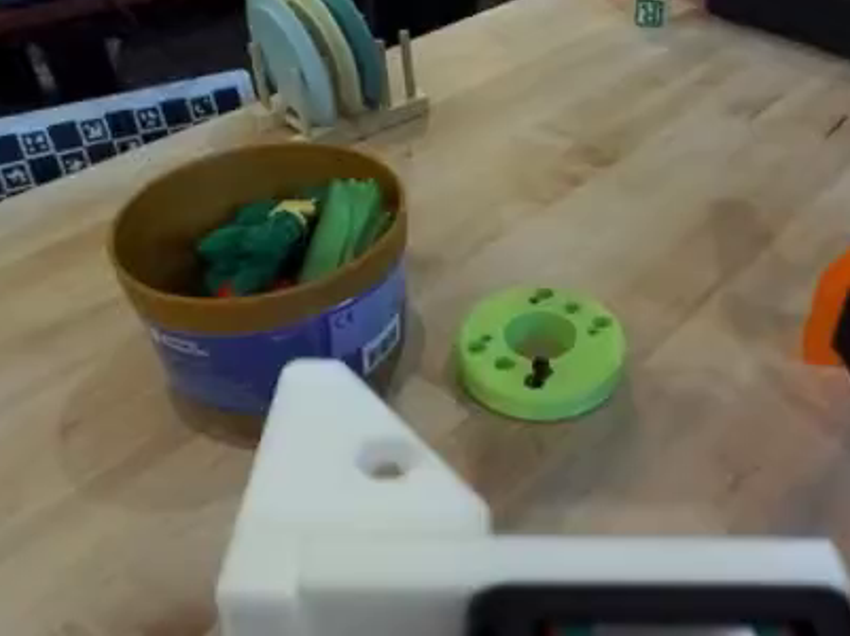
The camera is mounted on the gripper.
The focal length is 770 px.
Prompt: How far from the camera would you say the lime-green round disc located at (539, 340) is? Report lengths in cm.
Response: 42.3

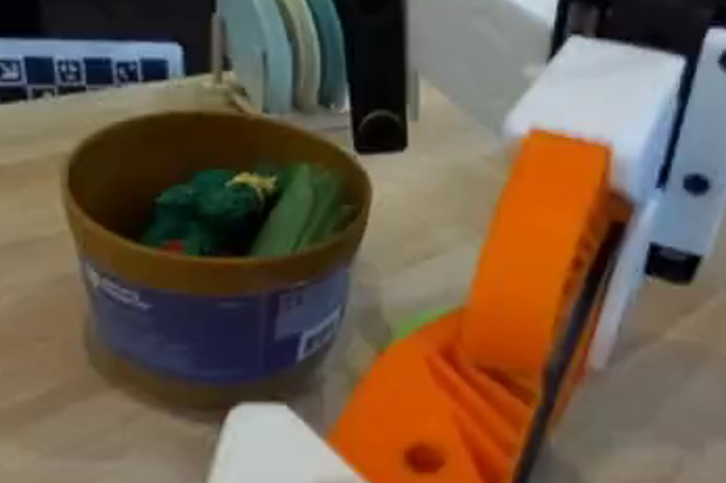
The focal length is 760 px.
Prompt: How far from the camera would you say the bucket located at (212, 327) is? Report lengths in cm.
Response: 31.2

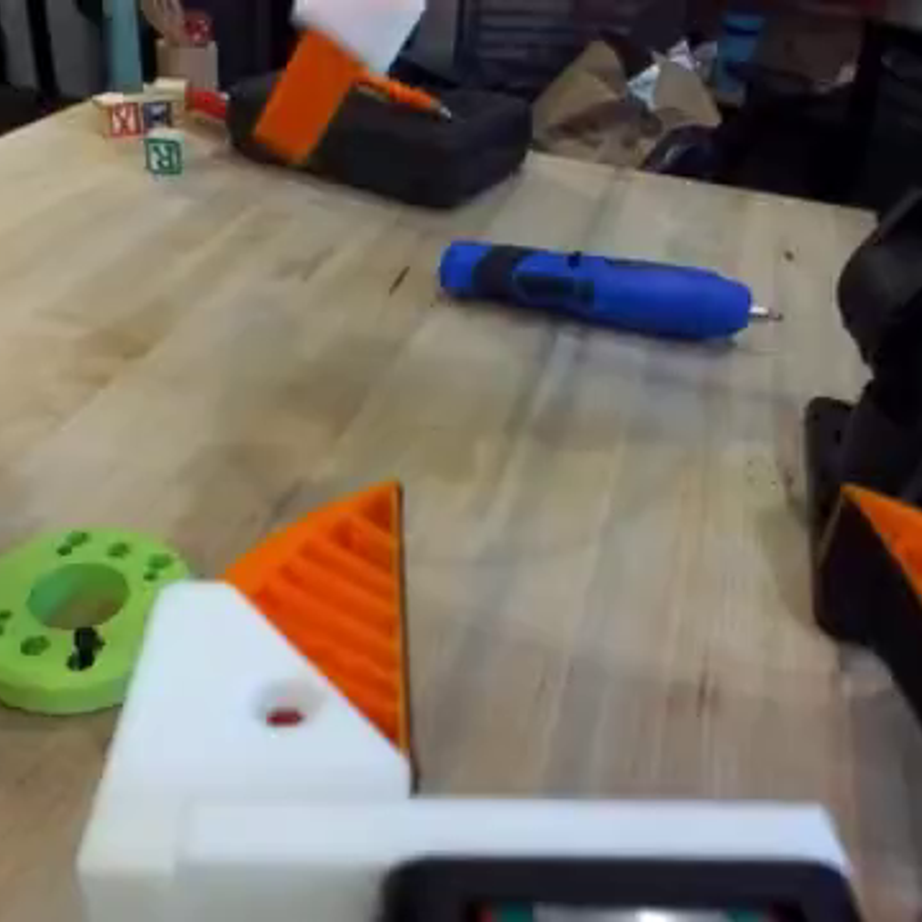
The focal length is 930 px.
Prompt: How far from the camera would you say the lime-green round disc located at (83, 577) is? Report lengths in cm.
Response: 38.3

